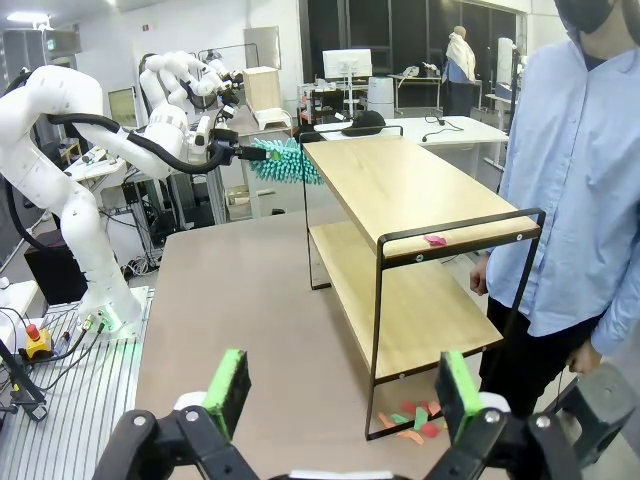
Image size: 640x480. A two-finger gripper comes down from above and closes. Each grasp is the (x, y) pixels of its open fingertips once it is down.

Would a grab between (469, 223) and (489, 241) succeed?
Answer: Yes

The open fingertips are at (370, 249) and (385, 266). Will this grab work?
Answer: No

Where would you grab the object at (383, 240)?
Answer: [[413, 225], [452, 250]]

